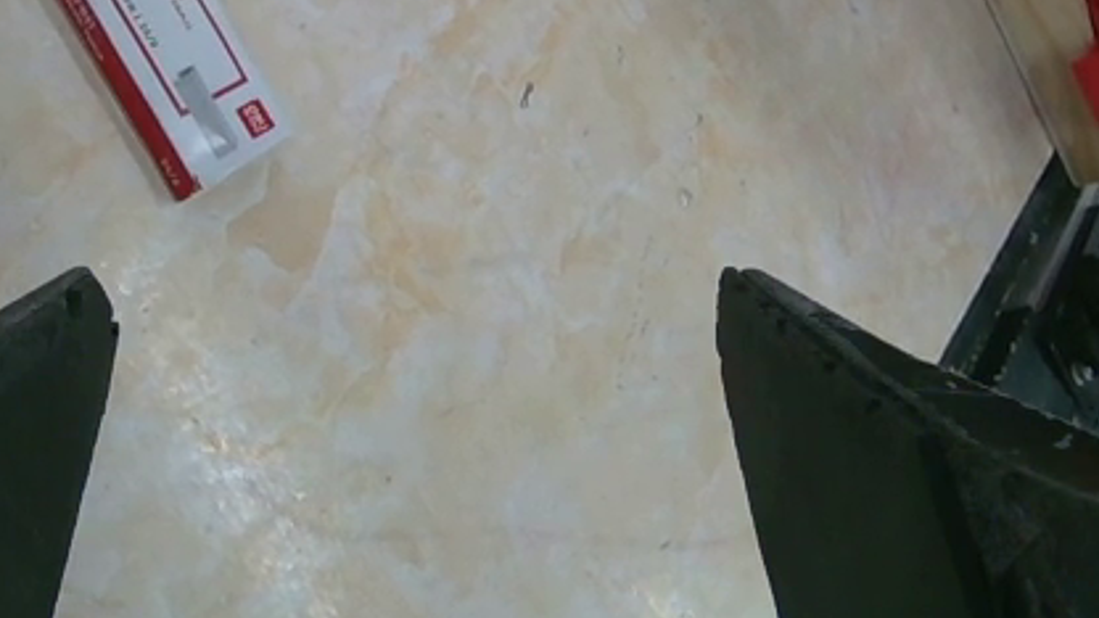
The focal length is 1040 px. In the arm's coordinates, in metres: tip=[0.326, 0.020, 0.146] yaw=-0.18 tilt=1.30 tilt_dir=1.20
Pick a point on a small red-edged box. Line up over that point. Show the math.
Small red-edged box: pixel (170, 56)
Where the gripper would land: (102, 409)
Gap right in the image ≈ 0.003 m
Gap up in the image ≈ 0.093 m
Image right, in the arm's axes = (cos(yaw), sin(yaw)) = (cos(-0.18), sin(-0.18)) = (0.984, -0.179)
Image up, in the arm's axes = (-sin(yaw), cos(yaw)) = (0.179, 0.984)
Move = gap right × image right + gap up × image up = 0.003 × (0.984, -0.179) + 0.093 × (0.179, 0.984) = (0.020, 0.091) m
New position = tip + move = (0.326, 0.020) + (0.020, 0.091) = (0.346, 0.111) m
Distance to move = √(0.020² + 0.091²) = 0.093 m
Lined up before moving (within 0.02 m)? 0.093 ≥ 0.02, so no
